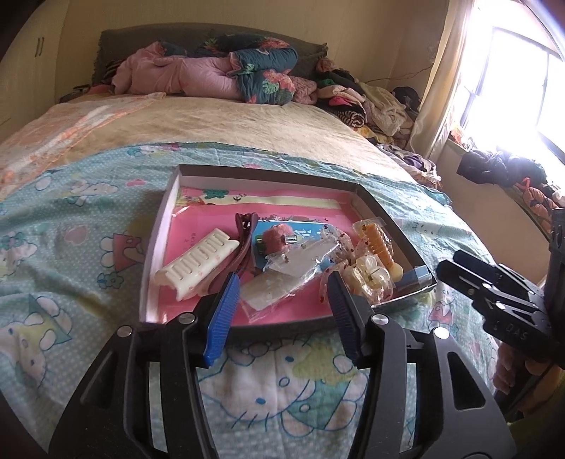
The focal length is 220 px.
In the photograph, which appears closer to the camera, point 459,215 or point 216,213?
point 216,213

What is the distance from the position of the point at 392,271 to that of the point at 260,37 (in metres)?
1.517

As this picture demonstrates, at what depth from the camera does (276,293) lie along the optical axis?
0.576 ft

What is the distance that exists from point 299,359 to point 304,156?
45.9cm

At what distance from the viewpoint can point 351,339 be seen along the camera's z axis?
0.244ft

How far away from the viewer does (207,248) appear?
0.563 feet

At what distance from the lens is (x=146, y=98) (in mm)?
779

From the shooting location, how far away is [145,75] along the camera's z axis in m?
0.828

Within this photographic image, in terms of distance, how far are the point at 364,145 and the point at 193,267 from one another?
88.7 centimetres

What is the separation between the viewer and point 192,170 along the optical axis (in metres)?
0.278

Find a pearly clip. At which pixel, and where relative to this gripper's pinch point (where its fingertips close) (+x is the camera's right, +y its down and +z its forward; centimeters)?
(369, 279), offset (8.2, 1.6, 5.6)

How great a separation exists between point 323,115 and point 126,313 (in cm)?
132.2

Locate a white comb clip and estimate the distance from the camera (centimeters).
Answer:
(198, 265), 15.7 centimeters

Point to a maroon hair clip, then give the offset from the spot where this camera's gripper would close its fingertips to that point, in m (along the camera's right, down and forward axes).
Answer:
(244, 240), offset (-0.035, -0.020, 0.070)

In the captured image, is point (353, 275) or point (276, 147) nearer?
point (353, 275)

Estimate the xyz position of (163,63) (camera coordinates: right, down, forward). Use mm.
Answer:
(-659, -902, 826)

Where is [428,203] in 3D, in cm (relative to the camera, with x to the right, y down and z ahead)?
(41.0, -5.9, 50.9)

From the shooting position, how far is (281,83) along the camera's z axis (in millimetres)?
990

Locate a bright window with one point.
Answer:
(523, 88)

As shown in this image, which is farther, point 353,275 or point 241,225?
point 241,225

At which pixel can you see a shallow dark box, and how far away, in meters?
[267, 174], 0.315 meters

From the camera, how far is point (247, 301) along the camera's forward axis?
0.170 m

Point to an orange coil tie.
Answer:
(380,244)
